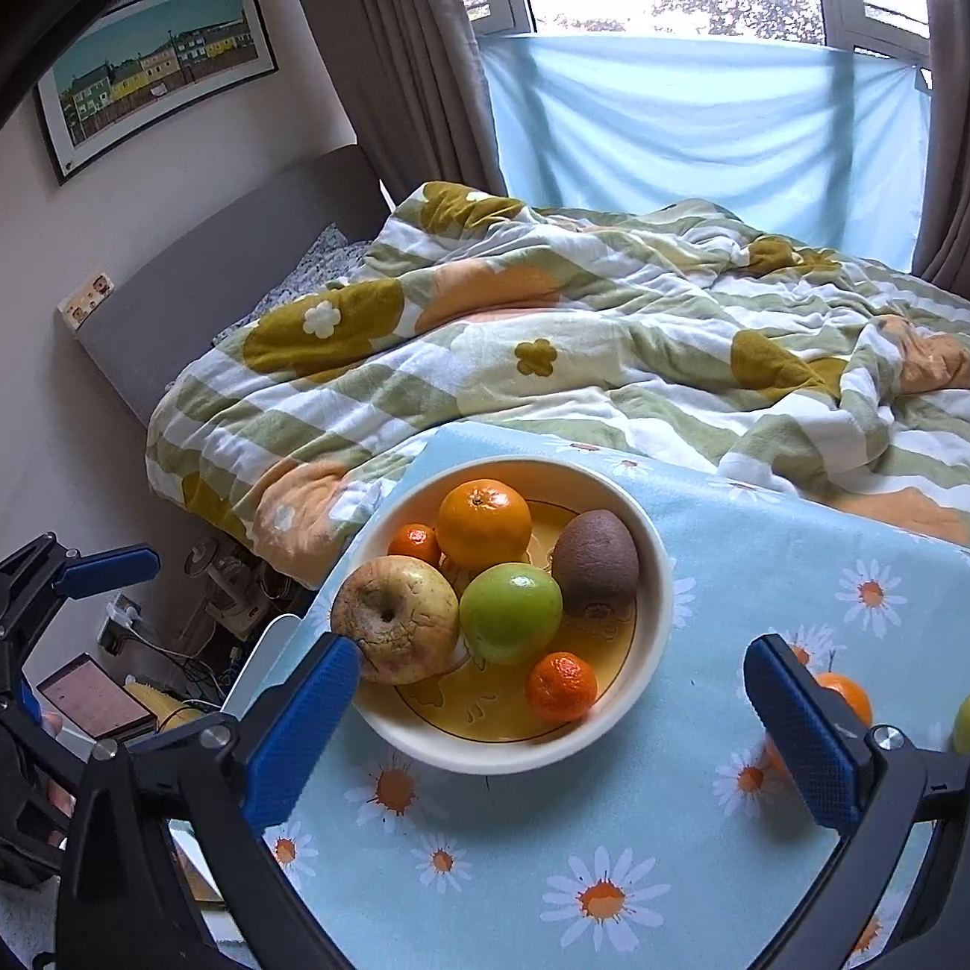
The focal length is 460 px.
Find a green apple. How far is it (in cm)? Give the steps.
Pixel: (512, 614)
Edges: (459, 614), (562, 614)
Span in the image = 562 - 459 = 103 px
Actual span ≈ 5.4 cm
Depth = focal length * actual span / span in the image = 460 * 5.4 / 103 = 24.1 cm
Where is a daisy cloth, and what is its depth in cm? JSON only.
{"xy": [883, 598], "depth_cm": 23.6}
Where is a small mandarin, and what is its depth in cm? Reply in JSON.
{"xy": [560, 685], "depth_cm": 21.2}
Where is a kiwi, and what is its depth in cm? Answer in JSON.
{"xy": [596, 558], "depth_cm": 24.3}
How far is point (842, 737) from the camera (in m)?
0.066
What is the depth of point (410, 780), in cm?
22.5
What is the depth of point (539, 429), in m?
0.601
